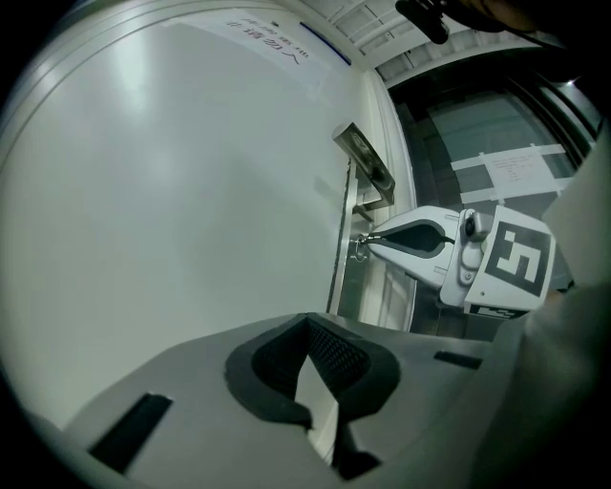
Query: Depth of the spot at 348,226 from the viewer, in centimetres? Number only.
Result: 19.4
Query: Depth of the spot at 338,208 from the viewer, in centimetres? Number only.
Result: 19.6
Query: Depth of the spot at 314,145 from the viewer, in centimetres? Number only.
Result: 17.4
